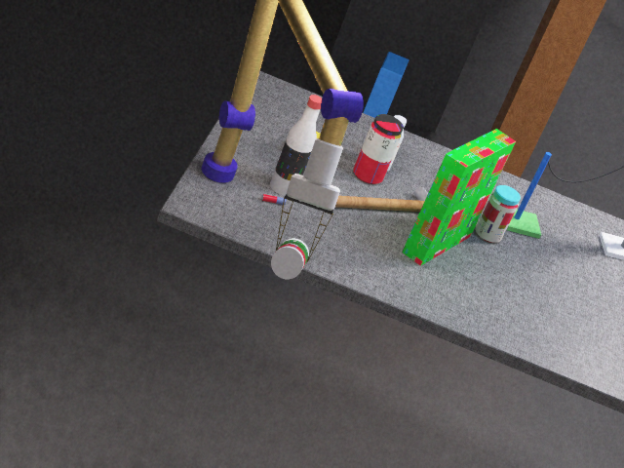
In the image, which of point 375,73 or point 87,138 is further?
point 375,73

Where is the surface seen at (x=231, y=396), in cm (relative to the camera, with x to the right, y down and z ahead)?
(-21.1, 42.6, 379.3)

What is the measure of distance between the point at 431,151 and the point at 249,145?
1.604 feet

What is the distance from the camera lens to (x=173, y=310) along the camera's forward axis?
3999mm

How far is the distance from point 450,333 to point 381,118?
553 mm

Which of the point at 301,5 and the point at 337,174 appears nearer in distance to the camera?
the point at 301,5

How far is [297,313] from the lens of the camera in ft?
13.677

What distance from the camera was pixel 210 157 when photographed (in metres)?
3.056

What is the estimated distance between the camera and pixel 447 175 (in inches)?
115.64

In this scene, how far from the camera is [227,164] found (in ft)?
9.995

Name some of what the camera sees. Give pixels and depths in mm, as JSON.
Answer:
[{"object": "box", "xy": [457, 196], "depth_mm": 2970}]

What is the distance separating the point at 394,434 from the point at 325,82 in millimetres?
1497

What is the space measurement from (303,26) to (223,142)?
387mm

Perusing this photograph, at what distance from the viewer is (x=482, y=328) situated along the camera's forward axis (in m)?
2.937

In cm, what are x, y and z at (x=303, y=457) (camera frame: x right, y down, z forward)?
(-2.1, 57.2, 369.4)

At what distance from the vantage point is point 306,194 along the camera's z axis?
2.625 metres

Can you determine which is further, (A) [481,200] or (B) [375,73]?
(B) [375,73]

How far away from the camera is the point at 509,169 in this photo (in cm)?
513.2
